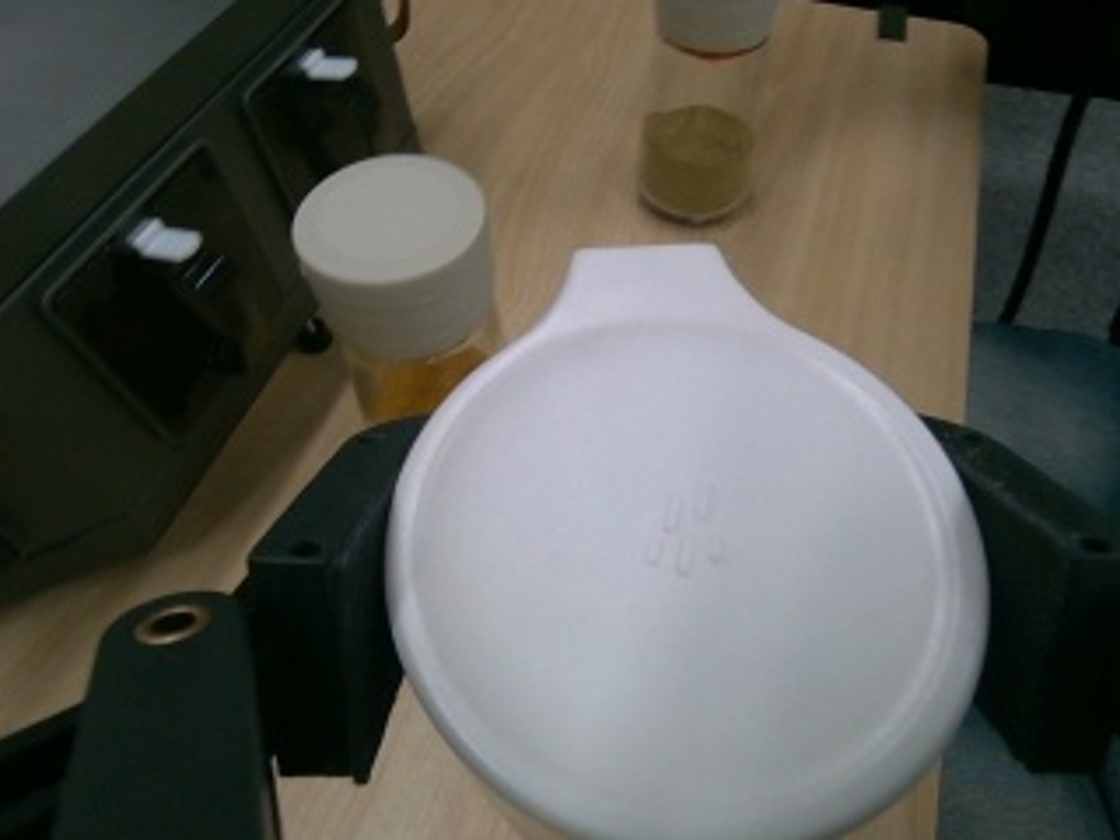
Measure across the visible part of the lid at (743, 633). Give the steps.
Physical size ≈ 6.2 cm
Opposite edges: (463, 386), (911, 782)
Size in pixels = √((911 − 463)² + (782 − 386)²) = 598 px
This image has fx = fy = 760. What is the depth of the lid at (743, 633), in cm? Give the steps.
Distance = focal length × physical size ÷ size in pixels = 760 × 6.2 ÷ 598 = 7.9 cm
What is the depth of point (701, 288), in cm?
10.7
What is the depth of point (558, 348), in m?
0.094
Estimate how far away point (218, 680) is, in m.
0.061
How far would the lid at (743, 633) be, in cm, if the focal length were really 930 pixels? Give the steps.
Distance = focal length × physical size ÷ size in pixels = 930 × 6.2 ÷ 598 = 9.6 cm
